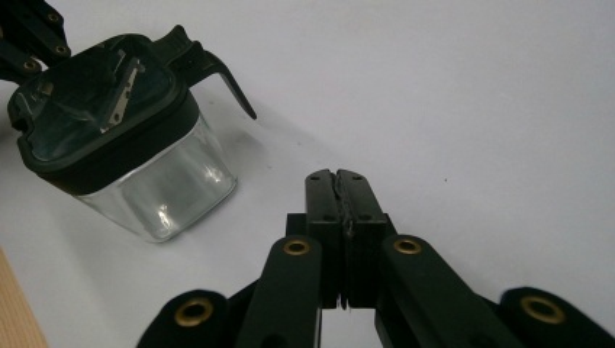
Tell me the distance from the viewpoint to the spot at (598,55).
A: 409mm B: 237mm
B: 237mm
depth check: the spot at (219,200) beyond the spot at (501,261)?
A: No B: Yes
B: Yes
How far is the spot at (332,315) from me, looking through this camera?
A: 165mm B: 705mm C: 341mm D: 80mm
A: 165mm
